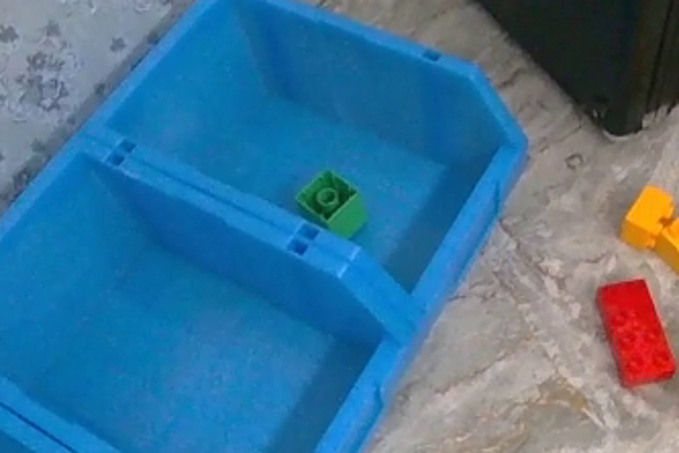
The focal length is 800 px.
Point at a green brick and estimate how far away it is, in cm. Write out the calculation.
Pixel: (329, 198)
Edge pixels: (309, 185), (362, 223)
Apparent span = √((362 - 309)² + (223 - 185)²) = 65 px
Real span ≈ 4.5 cm
Depth = focal length × real span / apparent span = 800 × 4.5 / 65 = 55.4 cm
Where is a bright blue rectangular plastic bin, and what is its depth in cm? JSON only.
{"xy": [270, 90], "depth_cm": 63.1}
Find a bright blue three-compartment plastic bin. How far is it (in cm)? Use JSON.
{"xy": [155, 345], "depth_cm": 53.9}
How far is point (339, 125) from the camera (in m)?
0.620
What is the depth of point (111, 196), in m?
0.523
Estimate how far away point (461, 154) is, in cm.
57.3
